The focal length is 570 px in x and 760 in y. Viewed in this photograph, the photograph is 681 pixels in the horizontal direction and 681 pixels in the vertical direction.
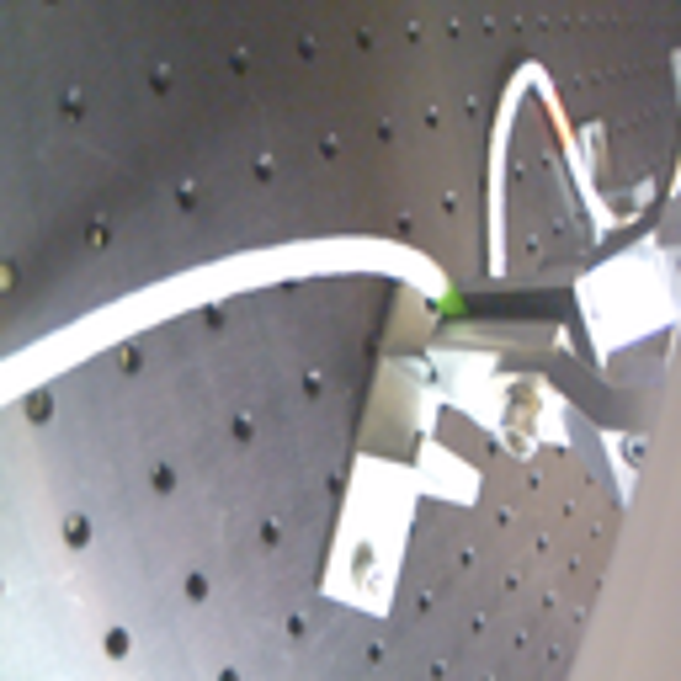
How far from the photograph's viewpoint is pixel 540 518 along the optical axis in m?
0.238

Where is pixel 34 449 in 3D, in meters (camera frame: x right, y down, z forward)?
(-0.069, 0.018, 0.117)

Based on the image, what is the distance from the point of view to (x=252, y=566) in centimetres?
15.1

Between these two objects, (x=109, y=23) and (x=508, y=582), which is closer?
(x=109, y=23)

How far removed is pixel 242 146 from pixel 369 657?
130 millimetres

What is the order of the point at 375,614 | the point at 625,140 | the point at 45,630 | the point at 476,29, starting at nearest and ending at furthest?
1. the point at 45,630
2. the point at 375,614
3. the point at 476,29
4. the point at 625,140

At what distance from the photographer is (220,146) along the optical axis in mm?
147

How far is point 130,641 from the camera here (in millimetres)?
130

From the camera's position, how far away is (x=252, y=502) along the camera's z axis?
5.98 inches

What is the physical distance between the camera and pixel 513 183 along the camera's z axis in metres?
0.227

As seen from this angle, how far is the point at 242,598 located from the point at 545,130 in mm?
201

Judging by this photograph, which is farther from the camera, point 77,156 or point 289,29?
point 289,29

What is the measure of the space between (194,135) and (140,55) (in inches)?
0.84

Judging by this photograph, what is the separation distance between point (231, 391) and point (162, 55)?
2.72 inches

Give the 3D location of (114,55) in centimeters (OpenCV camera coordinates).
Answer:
(-5.6, -5.4, 12.8)

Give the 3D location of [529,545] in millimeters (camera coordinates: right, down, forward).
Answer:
(84, 66, 233)

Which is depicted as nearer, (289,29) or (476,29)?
(289,29)

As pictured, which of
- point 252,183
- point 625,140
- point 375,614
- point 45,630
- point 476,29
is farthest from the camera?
point 625,140

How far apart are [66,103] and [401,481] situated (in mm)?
130

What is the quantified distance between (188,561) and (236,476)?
22 mm

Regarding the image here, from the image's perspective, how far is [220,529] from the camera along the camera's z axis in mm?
146

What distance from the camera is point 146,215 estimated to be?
5.28 inches

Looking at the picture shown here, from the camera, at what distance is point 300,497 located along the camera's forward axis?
0.161 metres
